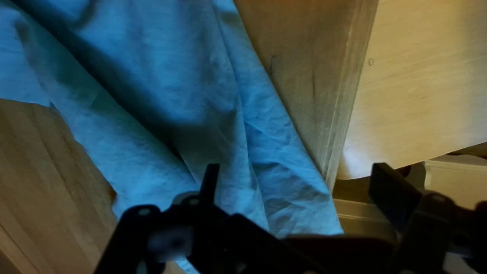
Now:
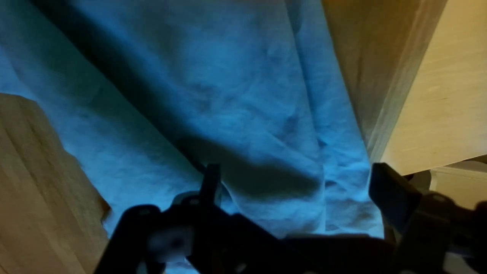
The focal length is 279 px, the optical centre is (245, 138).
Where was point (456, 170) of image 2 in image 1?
[449, 164]
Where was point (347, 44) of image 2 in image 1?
[302, 66]
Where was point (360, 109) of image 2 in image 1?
[318, 113]
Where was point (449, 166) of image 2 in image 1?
[443, 160]
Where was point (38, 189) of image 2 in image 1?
[67, 189]
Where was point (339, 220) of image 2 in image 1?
[311, 201]
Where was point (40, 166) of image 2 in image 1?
[69, 169]
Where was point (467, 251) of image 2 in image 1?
on the gripper
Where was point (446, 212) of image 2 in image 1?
on the gripper
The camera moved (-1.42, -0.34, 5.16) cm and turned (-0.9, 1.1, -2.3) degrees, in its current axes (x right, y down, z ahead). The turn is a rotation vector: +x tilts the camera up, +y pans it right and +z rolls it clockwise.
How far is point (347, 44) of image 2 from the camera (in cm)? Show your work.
Match in image 1: (302, 66)
Lens distortion: small
Without the rotation = (302, 66) rotated by (0.9, -1.1, 2.3) degrees = (300, 64)
Disparity in x = 300 - 347 = -47 px
Pixels from centre = 300 - 245 = 55 px
Depth = (focal length * move right - pixels from centre * move ahead) / disparity = (279 * (-1.42) - 55 * 5.16) / (-47) = (-396.18 - 283.8) / (-47) = -679.98 / (-47) = 14.5 cm
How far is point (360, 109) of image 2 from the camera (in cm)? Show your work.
Match in image 1: (318, 113)
Lens distortion: small
Without the rotation = (318, 113) rotated by (0.9, -1.1, 2.3) degrees = (313, 112)
Disparity in x = 313 - 360 = -47 px
Pixels from centre = 313 - 245 = 68 px
Depth = (focal length * move right - pixels from centre * move ahead) / disparity = (279 * (-1.42) - 68 * 5.16) / (-47) = (-396.18 - 350.88) / (-47) = -747.06 / (-47) = 15.9 cm
